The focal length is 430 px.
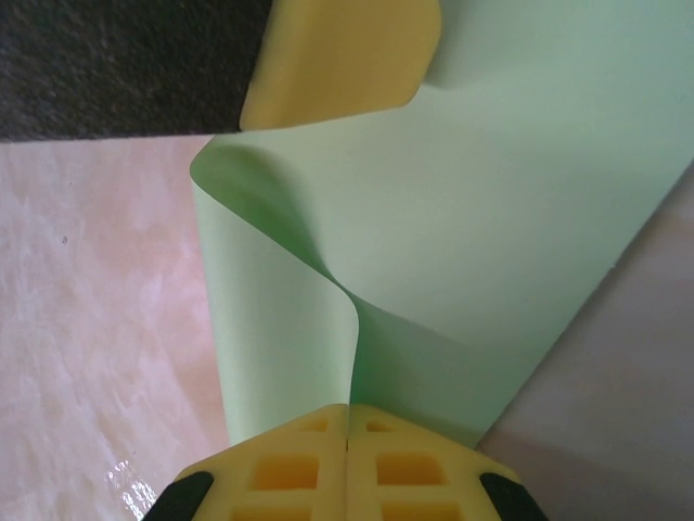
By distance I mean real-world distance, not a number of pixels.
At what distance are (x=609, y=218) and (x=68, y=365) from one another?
19.8 cm

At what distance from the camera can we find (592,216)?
68 millimetres

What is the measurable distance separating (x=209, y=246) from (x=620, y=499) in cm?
10.6

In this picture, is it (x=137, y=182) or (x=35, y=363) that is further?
(x=35, y=363)

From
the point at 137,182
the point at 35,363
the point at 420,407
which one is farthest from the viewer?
the point at 35,363

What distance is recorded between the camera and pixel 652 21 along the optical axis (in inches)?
2.48

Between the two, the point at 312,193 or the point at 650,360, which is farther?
the point at 312,193

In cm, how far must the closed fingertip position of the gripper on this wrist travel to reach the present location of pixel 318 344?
1.9

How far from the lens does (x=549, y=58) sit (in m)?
0.07

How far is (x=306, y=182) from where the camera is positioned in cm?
9.9

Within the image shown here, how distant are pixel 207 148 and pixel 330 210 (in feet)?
0.15

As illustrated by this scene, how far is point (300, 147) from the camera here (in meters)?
0.10

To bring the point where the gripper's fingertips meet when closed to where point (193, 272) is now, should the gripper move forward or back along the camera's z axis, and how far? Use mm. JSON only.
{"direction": "forward", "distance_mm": 35}

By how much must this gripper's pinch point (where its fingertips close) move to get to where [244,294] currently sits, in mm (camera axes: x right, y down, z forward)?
(-27, -28, 17)

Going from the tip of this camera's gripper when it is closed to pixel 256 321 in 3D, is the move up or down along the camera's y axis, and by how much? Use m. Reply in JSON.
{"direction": "up", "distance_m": 0.021}

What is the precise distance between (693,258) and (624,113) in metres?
0.02

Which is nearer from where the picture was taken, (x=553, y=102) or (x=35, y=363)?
(x=553, y=102)

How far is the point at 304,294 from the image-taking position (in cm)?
10.0

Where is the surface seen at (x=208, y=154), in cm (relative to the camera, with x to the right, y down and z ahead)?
(-3.8, -3.0, 11.7)

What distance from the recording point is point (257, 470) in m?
0.07

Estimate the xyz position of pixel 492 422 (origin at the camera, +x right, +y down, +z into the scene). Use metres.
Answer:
(0.026, 0.029, 0.077)

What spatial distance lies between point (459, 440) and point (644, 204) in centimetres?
5.1

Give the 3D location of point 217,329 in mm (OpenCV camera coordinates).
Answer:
(-36, 18, 118)

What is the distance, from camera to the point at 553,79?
0.230 feet

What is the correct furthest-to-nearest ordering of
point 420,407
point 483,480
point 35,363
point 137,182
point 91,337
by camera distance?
point 35,363, point 91,337, point 137,182, point 420,407, point 483,480

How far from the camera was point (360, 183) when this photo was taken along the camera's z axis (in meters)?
0.09
